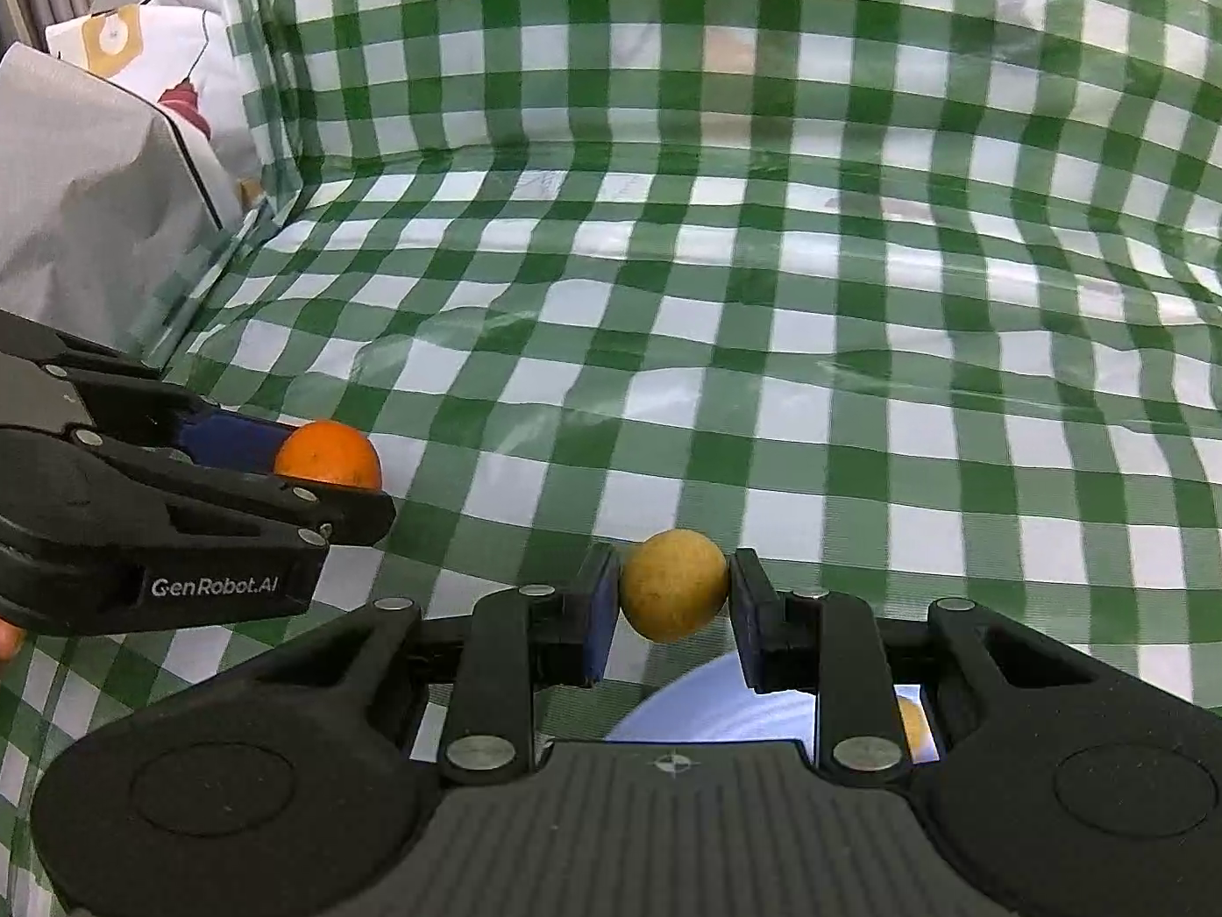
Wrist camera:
Measure the straight-line distance from the green-and-white checked cloth at pixel (907, 215) to the round yellow fruit at pixel (673, 586). Answer: 332 millimeters
I need the width of the round yellow fruit at pixel (673, 586). Answer: 25 millimeters
camera to the round yellow fruit at pixel (673, 586) distance pls Answer: 132 millimeters
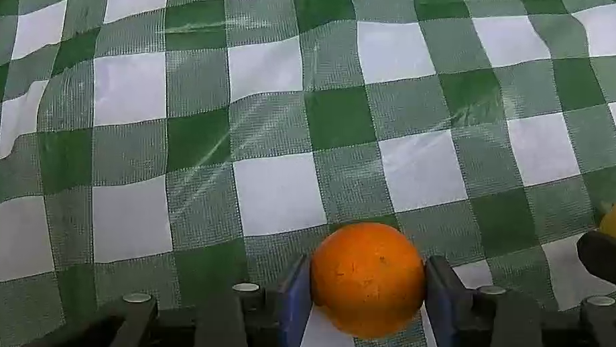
I need the width of the orange at pixel (368, 280). Answer: 35 millimeters
camera to the orange at pixel (368, 280) distance pls Answer: 134 millimeters
